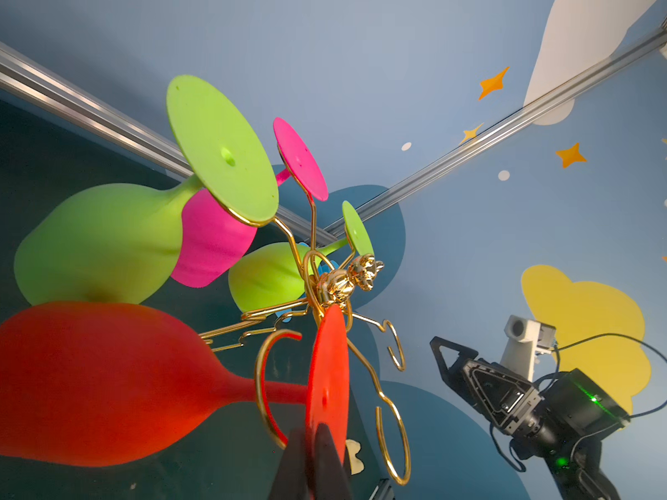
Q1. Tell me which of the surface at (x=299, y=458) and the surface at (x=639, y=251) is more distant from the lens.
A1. The surface at (x=639, y=251)

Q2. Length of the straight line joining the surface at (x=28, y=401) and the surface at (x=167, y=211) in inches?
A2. 4.2 in

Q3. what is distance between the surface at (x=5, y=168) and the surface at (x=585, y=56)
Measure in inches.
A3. 40.3 in

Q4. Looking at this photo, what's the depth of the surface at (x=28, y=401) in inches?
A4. 3.5 in

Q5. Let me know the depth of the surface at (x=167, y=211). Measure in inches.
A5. 6.5 in

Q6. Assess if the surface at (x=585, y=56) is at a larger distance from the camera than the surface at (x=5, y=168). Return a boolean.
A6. True

